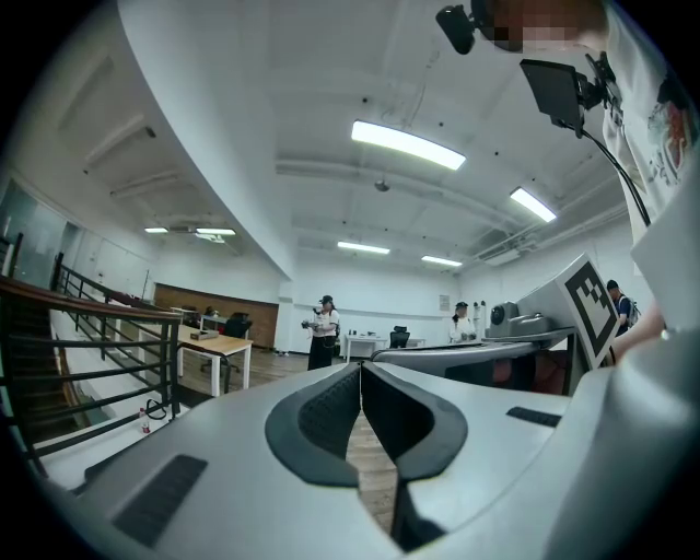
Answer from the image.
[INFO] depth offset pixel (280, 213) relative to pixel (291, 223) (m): -0.8
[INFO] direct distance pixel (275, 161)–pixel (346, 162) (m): 1.1
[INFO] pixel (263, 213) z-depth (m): 2.3
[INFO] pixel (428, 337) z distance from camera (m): 5.1
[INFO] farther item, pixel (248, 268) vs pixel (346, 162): pixel (248, 268)
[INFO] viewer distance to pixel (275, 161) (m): 2.1
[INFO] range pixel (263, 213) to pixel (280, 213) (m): 0.7
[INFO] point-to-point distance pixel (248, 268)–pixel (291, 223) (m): 2.2
